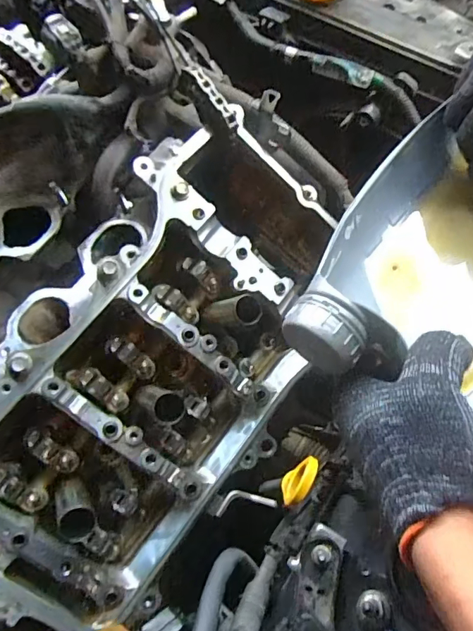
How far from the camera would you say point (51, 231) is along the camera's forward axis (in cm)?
52.5

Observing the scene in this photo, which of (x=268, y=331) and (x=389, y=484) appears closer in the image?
(x=389, y=484)

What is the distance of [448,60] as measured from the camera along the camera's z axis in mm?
542

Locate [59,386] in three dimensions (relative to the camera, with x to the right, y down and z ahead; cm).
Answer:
(-14.2, 6.0, 39.6)

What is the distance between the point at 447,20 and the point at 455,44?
89mm

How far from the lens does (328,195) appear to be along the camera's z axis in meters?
0.536

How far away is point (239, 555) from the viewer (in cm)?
33.0

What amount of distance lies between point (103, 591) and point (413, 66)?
63.3cm

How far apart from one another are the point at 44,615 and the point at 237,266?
0.330m

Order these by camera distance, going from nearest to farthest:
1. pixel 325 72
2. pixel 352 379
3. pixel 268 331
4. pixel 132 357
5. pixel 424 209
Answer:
1. pixel 352 379
2. pixel 424 209
3. pixel 132 357
4. pixel 268 331
5. pixel 325 72

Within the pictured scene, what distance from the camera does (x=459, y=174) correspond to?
382 millimetres

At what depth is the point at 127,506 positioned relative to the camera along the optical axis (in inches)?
16.43

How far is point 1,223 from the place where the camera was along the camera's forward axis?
54.4cm

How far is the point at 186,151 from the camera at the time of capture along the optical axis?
18.13 inches

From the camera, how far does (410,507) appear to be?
0.224 metres

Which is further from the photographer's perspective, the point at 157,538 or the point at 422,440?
the point at 157,538

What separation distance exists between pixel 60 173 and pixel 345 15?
1.286 ft

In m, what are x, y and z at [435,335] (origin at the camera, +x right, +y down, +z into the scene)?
(0.108, 0.012, 0.244)

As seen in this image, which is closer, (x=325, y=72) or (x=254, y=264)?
(x=254, y=264)

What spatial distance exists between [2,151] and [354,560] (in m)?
0.505

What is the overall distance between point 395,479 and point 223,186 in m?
0.389

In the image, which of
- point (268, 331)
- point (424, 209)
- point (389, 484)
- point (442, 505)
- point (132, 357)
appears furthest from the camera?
point (268, 331)

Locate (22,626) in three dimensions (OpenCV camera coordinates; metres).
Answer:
(-0.162, 0.240, 0.360)
